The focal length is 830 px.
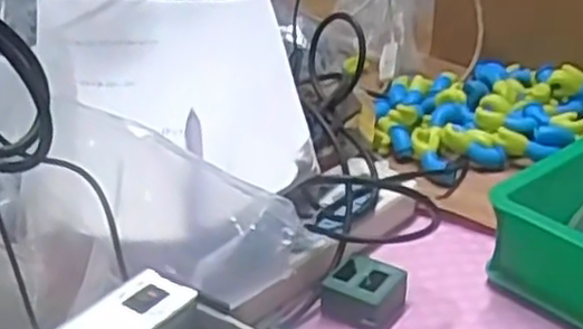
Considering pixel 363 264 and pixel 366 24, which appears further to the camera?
pixel 366 24

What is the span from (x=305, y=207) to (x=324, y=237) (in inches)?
1.25

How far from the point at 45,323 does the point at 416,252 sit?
1.069 ft

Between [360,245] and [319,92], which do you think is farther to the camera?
[319,92]

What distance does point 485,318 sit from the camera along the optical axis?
632 mm

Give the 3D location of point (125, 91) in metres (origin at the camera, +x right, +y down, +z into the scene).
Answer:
(-0.143, -0.063, 0.725)

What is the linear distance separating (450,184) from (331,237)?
0.656ft

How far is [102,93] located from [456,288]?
0.342 m

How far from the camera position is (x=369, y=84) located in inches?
44.02

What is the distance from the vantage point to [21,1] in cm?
83.1

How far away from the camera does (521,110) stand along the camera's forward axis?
2.991ft

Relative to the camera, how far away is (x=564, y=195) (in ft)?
2.340

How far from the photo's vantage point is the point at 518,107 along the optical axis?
0.925m

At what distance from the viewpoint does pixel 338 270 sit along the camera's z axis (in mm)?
647

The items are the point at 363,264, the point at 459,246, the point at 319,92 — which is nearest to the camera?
the point at 363,264

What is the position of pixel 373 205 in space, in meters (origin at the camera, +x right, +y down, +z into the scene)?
(0.071, 0.036, 0.719)

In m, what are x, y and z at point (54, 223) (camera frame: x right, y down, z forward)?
(-0.160, 0.040, 0.559)

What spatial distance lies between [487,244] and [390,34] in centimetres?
46.6

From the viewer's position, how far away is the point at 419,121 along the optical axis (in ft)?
2.969

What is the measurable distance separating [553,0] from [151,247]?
67.5 cm

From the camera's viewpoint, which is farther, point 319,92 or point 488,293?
point 319,92

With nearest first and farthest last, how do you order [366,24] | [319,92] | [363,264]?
[363,264]
[319,92]
[366,24]

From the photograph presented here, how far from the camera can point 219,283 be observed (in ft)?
1.699
